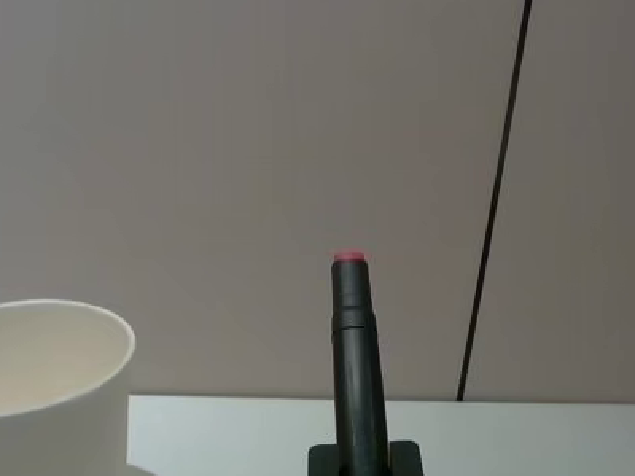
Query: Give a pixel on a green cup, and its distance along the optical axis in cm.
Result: No green cup in view
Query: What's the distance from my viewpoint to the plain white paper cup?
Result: 22.8cm
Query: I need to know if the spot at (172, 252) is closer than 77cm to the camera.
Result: Yes
